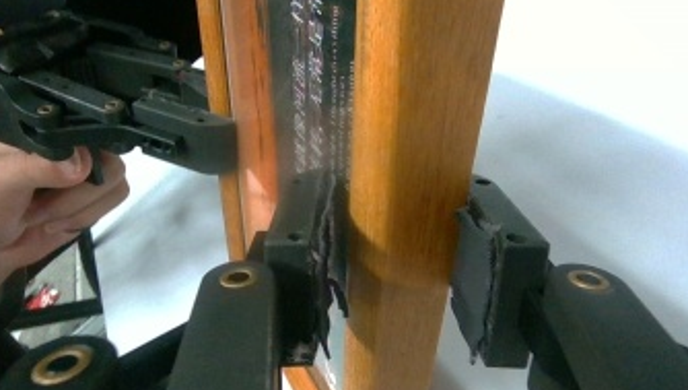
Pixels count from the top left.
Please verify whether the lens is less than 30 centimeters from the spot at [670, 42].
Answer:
Yes.
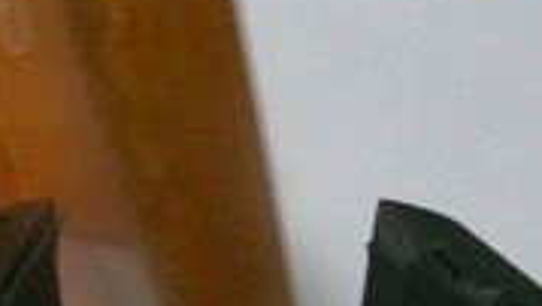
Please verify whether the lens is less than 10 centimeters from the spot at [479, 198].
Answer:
No.
